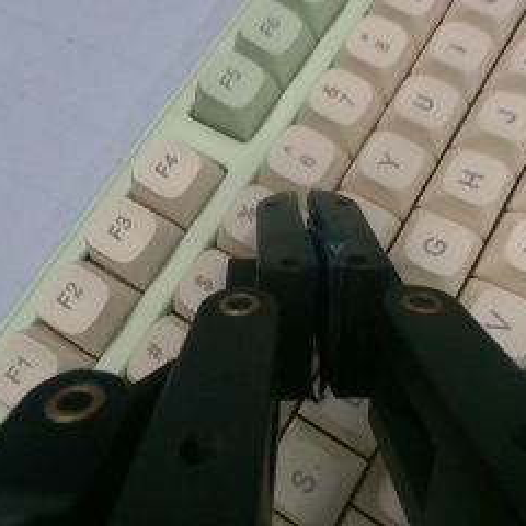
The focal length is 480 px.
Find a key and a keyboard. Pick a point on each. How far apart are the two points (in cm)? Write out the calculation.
Key: at (86, 301), depth ≈ 10.7 cm
Keyboard: at (522, 126), depth ≈ 11.2 cm
Gap in the image plane ≈ 10.9 cm
Depth gap = 11.2 - 10.7 = 0.5 cm
Distance = √(gap in the image plane² + depth gap²) = √(10.9² + 0.5²) = 10.9 cm
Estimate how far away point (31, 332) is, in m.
0.11
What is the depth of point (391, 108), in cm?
11.8
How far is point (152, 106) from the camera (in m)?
0.17
